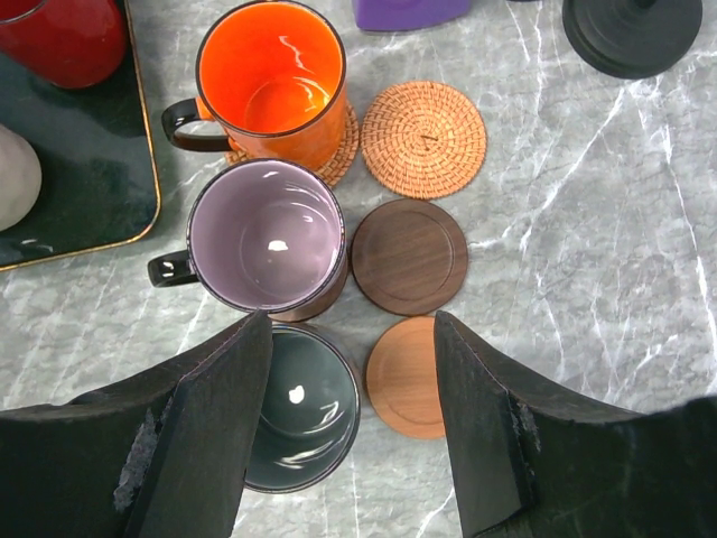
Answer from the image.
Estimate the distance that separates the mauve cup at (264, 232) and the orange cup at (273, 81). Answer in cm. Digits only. 11.6
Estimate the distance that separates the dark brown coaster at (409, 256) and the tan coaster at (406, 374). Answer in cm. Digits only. 8.9
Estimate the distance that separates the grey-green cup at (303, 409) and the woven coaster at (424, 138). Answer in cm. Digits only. 22.5
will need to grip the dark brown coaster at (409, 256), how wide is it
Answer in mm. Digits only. 90
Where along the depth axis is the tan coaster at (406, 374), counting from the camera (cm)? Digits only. 32.7
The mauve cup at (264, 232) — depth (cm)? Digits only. 33.0
